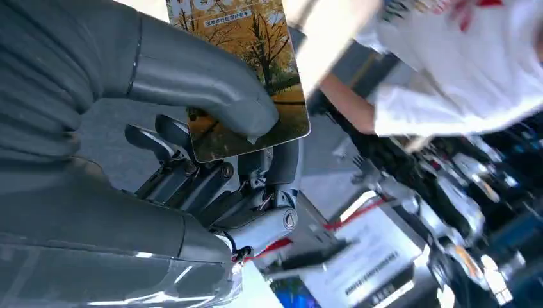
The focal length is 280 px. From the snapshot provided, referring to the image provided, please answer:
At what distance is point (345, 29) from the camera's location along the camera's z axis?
554 millimetres

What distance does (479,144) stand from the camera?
142.45 inches

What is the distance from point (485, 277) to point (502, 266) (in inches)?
5.09

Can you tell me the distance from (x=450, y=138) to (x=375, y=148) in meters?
2.568

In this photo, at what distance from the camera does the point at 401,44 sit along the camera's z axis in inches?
30.49

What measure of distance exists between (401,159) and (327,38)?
1660mm

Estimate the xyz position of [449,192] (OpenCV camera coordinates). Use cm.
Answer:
(113.3, 23.0, 175.7)

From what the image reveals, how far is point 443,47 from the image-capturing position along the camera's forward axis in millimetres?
666

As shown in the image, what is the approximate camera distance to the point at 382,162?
191.6cm

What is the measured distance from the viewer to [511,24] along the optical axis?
0.557m

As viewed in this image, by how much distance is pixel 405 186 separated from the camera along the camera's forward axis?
1720 mm

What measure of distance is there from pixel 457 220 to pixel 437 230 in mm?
154

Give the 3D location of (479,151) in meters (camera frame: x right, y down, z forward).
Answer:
(2.751, -0.058, 3.640)

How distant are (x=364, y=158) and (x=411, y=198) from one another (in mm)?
440

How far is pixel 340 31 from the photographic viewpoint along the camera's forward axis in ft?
1.807

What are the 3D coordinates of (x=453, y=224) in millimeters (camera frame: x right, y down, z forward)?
(1073, 407, 1627)

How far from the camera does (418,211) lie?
1.647m
